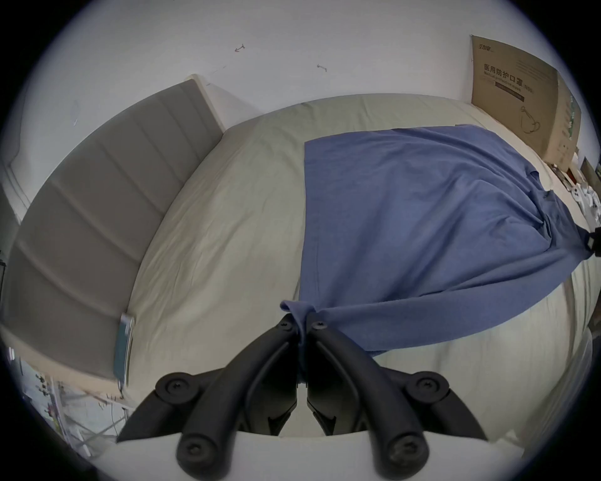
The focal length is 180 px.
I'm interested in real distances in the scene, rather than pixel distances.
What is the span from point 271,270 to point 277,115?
74.0cm

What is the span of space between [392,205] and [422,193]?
5.9 centimetres

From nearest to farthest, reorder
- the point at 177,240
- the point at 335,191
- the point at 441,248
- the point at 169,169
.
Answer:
the point at 441,248, the point at 335,191, the point at 177,240, the point at 169,169

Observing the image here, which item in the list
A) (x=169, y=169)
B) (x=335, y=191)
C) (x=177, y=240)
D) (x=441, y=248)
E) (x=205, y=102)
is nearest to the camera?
(x=441, y=248)

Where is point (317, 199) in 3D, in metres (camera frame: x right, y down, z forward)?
(0.027, -0.067, 0.281)

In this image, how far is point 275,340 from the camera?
0.076m

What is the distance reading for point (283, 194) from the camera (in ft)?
1.012

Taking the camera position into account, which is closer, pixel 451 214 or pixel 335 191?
pixel 451 214

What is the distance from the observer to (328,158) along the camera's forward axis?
339 millimetres

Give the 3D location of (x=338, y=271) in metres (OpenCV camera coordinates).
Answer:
(0.044, 0.034, 0.200)

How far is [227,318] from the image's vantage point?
0.668 ft

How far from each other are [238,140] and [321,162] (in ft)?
1.428

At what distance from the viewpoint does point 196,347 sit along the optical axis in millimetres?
187

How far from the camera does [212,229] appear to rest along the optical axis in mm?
310

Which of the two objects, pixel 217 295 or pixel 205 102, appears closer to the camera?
pixel 217 295

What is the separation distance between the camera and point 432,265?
158 millimetres

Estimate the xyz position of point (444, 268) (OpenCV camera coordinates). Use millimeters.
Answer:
(155, 29, 151)

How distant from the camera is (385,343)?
0.120 metres

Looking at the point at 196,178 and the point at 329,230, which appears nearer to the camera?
the point at 329,230

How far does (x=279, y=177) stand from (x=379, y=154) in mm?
206

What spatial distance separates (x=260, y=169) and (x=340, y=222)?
0.814 ft

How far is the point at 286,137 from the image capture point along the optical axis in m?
0.459

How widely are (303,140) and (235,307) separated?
41.9 centimetres
